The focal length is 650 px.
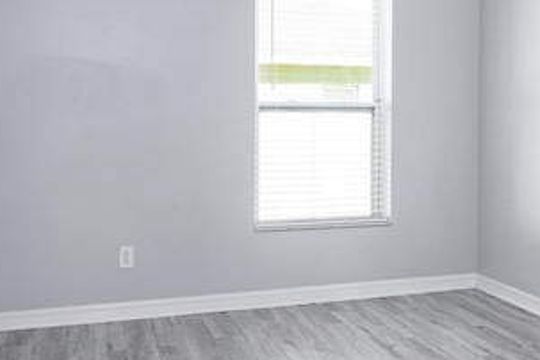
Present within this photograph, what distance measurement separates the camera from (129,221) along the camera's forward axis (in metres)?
3.77

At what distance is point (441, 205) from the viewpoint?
427cm

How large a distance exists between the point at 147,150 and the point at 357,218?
1.38 meters

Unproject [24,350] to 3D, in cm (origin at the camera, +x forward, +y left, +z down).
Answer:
(332, 118, 81)

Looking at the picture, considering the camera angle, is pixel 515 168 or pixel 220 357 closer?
pixel 220 357

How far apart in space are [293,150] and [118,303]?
1.34 m

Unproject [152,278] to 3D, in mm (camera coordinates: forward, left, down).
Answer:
(3825, 660, 554)

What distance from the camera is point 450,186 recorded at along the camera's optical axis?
14.0ft

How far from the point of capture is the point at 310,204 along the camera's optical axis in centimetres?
409

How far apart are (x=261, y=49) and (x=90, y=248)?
1502 millimetres

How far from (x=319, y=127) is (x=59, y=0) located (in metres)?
1.66

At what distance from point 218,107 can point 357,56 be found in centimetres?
97

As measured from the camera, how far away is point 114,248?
148 inches

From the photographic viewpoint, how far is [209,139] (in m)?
3.85

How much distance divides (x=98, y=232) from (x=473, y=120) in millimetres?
2465

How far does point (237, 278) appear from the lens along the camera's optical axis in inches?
156

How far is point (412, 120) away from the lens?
417 cm

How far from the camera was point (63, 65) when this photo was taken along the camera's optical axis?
3.61 meters

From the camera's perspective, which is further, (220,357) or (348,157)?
(348,157)

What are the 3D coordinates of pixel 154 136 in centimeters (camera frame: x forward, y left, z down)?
(376, 65, -25)

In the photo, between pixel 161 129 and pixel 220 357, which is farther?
pixel 161 129
